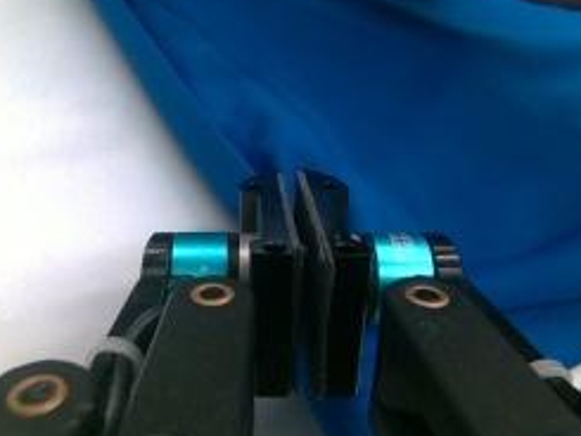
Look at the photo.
[request] What distance is the point at (240, 392) from the camera at in centimeters?
[reply] 5.7 centimetres
[request] Is the point at (394, 358) less than 4 centimetres away from where the picture was taken? Write 1 for yes and 0 for no.
[reply] 0
[request] Estimate depth: the point at (473, 31). Report lengths in centimeters.
[reply] 19.0 centimetres
